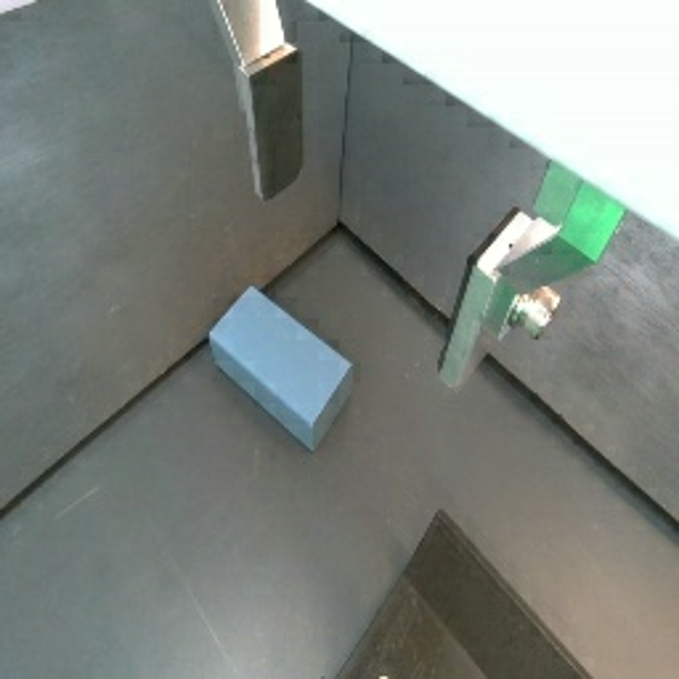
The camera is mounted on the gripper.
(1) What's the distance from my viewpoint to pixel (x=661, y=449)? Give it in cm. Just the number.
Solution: 27.9
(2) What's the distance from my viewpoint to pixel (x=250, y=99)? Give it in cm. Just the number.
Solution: 15.3
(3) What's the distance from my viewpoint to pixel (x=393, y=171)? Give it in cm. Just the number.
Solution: 38.2
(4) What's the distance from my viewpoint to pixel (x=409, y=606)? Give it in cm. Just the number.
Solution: 25.1
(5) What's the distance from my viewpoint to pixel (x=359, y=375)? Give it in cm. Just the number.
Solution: 33.7
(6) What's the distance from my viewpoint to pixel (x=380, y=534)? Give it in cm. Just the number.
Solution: 27.8
